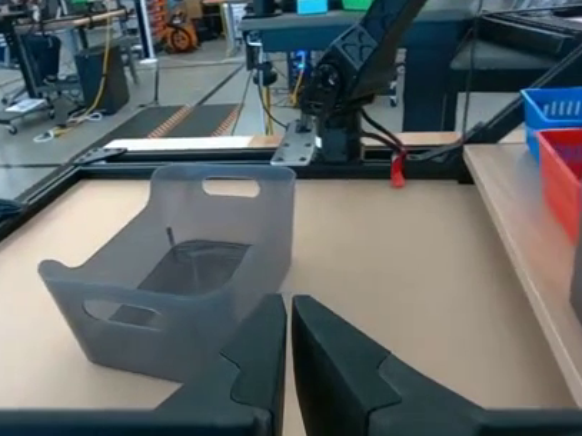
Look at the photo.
The spot at pixel 96,403 to the grey basket at pixel 178,280, how far? (in cm) -> 13.7 cm.
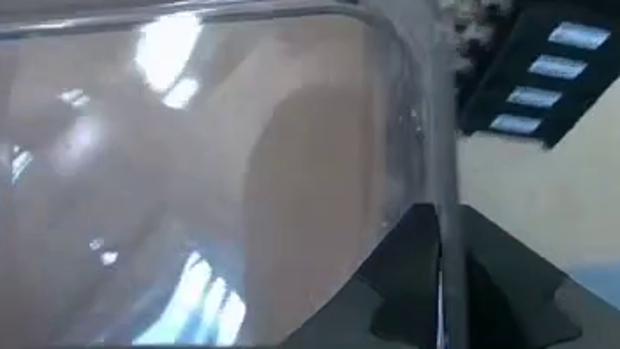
The spot at pixel 423,282 to the spot at pixel 608,110, how far? (in cm) -> 172.6 cm.
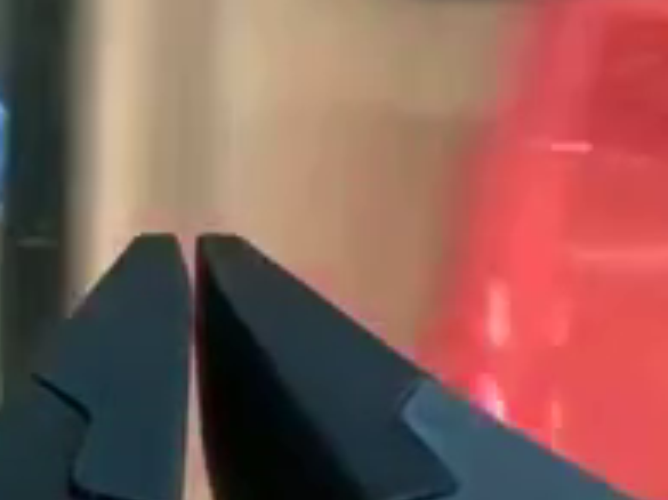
The spot at pixel 429,138 to the spot at pixel 416,186, how far? (in cm) -> 1.1 cm.
